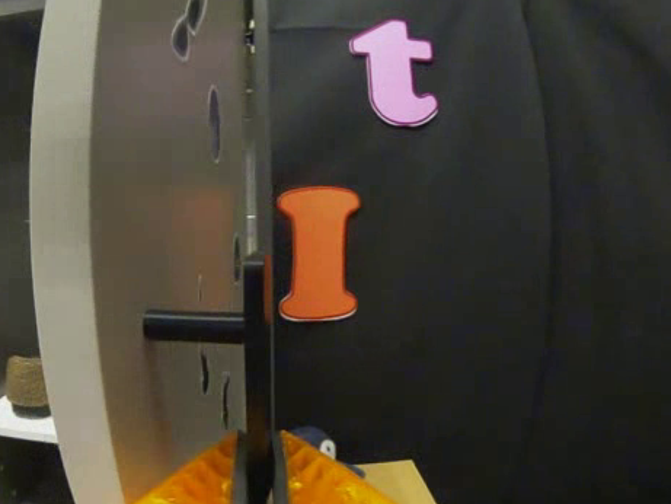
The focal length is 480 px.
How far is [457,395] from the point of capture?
0.897m

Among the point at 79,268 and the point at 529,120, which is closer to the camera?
the point at 79,268

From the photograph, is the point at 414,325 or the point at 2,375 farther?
the point at 414,325

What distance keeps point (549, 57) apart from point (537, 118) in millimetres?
178

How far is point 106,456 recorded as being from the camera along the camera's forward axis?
0.332ft

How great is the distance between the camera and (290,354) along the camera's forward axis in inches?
34.64

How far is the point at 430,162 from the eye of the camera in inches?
34.39

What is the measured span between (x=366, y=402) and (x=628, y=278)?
57.5 centimetres

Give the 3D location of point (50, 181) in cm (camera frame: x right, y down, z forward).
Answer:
(-6.4, -1.8, 9.3)

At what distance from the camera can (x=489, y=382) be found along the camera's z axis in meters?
0.899

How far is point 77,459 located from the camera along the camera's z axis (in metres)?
0.100

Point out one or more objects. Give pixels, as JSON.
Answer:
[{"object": "open cabinet door", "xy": [133, 176]}]

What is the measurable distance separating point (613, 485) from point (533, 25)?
112.4cm

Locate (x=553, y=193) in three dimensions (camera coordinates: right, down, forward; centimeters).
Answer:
(47.1, -13.8, 93.9)

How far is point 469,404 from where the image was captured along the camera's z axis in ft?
2.950

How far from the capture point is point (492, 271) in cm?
88.9

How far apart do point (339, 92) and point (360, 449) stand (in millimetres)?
801

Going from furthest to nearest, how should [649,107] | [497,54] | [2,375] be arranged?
[497,54]
[649,107]
[2,375]
